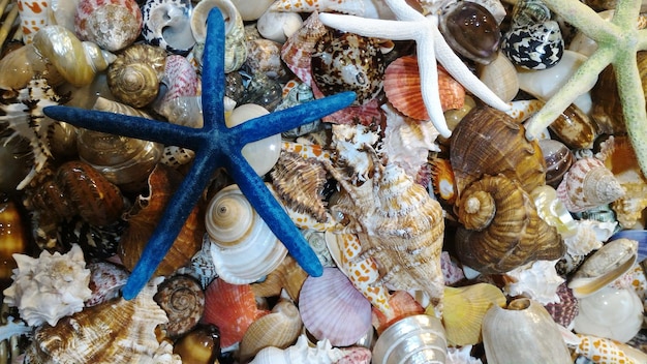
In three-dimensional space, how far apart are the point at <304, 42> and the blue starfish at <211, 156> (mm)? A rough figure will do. 107
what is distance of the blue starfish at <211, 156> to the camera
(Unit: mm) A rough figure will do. 395
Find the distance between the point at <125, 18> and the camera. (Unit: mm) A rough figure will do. 445
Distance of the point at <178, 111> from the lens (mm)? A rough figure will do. 440
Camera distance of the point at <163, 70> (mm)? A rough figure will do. 454
